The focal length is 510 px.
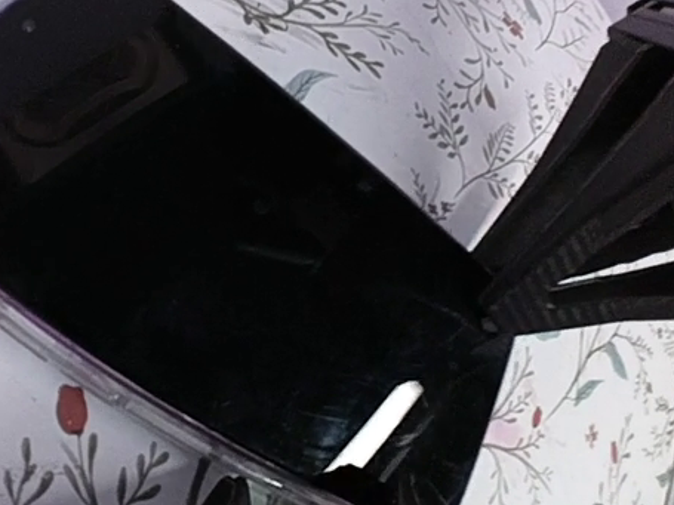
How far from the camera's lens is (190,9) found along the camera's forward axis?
0.125 m

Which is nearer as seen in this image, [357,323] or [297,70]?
[357,323]

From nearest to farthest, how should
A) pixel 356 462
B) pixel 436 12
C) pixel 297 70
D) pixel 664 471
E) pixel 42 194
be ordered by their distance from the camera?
pixel 42 194
pixel 356 462
pixel 297 70
pixel 436 12
pixel 664 471

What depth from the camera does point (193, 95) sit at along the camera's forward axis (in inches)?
3.73

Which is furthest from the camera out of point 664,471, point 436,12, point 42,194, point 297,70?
point 664,471

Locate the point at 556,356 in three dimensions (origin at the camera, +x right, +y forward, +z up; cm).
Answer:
(8.5, 18.0, -4.0)

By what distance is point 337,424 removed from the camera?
0.319ft

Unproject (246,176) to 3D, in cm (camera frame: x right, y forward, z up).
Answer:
(-1.8, 9.8, 1.5)

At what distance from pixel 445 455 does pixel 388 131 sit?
99 mm

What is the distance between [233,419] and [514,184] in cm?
15.3

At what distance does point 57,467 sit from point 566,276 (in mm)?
120

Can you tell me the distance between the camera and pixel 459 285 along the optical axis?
12.6 centimetres

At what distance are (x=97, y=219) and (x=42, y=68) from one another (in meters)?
0.031

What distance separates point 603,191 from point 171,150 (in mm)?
91

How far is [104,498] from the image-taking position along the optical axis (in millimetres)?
82

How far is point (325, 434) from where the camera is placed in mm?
95

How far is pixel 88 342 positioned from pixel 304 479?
0.048 meters

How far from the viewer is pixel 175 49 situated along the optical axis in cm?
9.4

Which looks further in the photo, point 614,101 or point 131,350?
point 614,101

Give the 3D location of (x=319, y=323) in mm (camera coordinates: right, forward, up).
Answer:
(-4, 101, -14)

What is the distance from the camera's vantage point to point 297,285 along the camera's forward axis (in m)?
0.100

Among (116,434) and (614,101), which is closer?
(116,434)

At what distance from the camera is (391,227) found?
0.117 m
